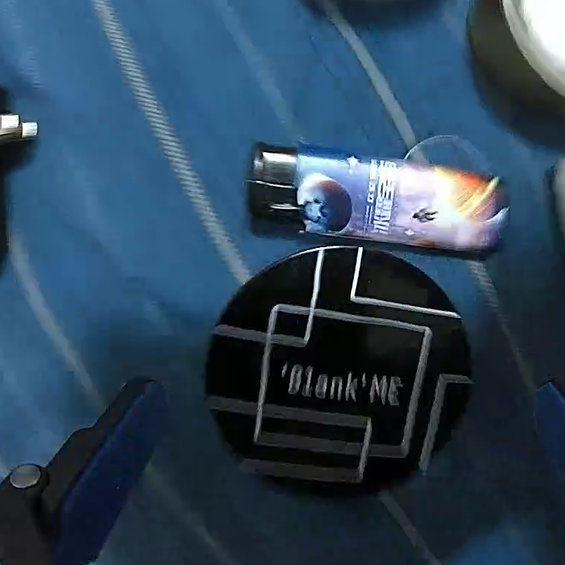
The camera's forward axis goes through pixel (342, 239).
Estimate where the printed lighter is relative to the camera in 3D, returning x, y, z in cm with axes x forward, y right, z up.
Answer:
(11.6, 0.9, 1.3)
